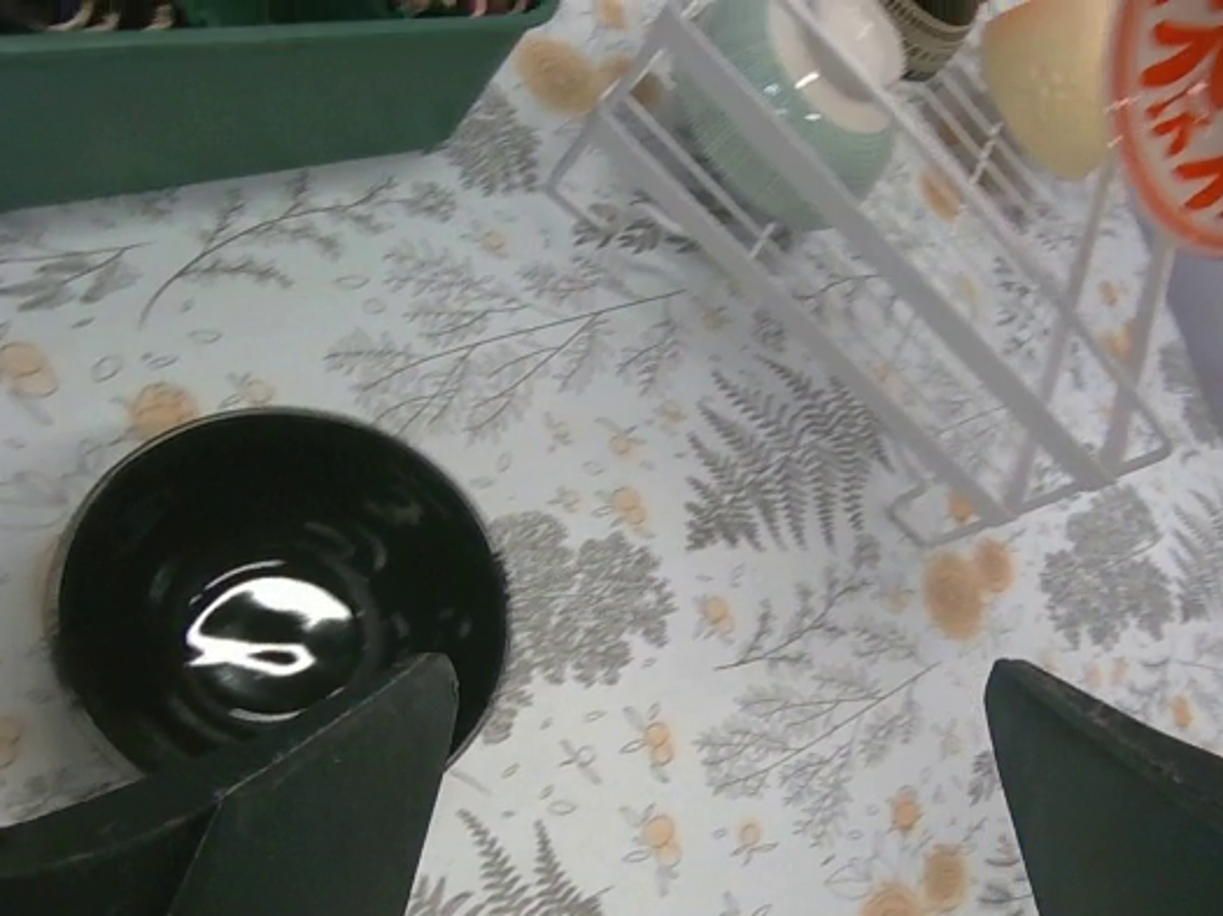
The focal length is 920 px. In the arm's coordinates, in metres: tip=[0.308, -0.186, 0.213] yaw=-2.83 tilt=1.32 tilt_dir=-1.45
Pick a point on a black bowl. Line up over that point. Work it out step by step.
Black bowl: at (266, 558)
Going straight down, the gripper lands at: (373, 796)
Offset right in the picture ≈ -0.048 m
Offset up in the picture ≈ 0.064 m
Picture right, in the arm's axes = (cos(yaw), sin(yaw)) = (cos(-2.83), sin(-2.83)) = (-0.952, -0.307)
Picture up, in the arm's axes = (-sin(yaw), cos(yaw)) = (0.307, -0.952)
Move = offset right * picture right + offset up * picture up = -0.048 * (-0.952, -0.307) + 0.064 * (0.307, -0.952) = (0.065, -0.046) m
New position = tip + move = (0.308, -0.186) + (0.065, -0.046) = (0.373, -0.232) m
Distance to move = sqrt(0.065^2 + (-0.046)^2) = 0.080 m
Lined up before the move (within 0.02 m)? 0.080 >= 0.02, so no
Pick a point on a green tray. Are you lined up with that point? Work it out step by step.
Green tray: at (126, 110)
Going straight down, the gripper lands at: (373, 796)
Offset right in the picture ≈ -0.111 m
Offset up in the picture ≈ 0.169 m
Picture right, in the arm's axes = (cos(yaw), sin(yaw)) = (cos(-2.83), sin(-2.83)) = (-0.952, -0.307)
Picture up, in the arm's axes = (-sin(yaw), cos(yaw)) = (0.307, -0.952)
Move = offset right * picture right + offset up * picture up = -0.111 * (-0.952, -0.307) + 0.169 * (0.307, -0.952) = (0.158, -0.127) m
New position = tip + move = (0.308, -0.186) + (0.158, -0.127) = (0.466, -0.313) m
Distance to move = sqrt(0.158^2 + (-0.127)^2) = 0.203 m
Lined up (within 0.02 m)? 0.203 >= 0.02, so no
